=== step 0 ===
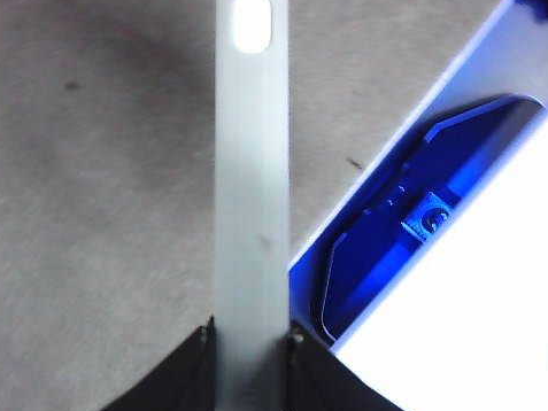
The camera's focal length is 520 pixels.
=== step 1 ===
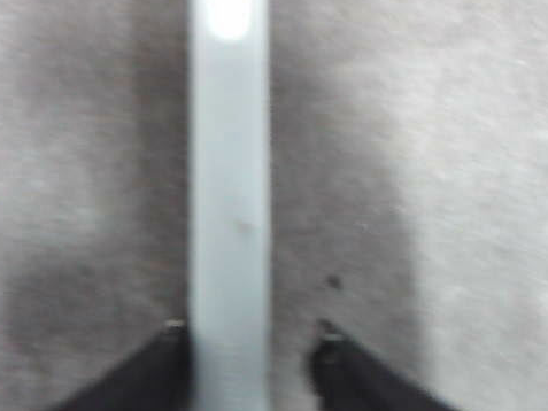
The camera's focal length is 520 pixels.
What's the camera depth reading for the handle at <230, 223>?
127 mm
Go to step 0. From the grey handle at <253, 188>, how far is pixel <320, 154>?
165 mm
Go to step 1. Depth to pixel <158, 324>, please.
134 mm
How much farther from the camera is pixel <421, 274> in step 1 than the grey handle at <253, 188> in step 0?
35 mm
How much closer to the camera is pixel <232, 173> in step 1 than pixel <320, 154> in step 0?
148 mm
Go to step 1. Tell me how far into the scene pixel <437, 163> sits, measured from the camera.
160 mm
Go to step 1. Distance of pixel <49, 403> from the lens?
125 mm
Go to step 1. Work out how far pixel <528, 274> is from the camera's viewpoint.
158 mm
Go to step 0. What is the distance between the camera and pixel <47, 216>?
284 mm
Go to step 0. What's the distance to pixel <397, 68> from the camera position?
275 mm
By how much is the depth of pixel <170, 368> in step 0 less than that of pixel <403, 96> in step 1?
61 mm
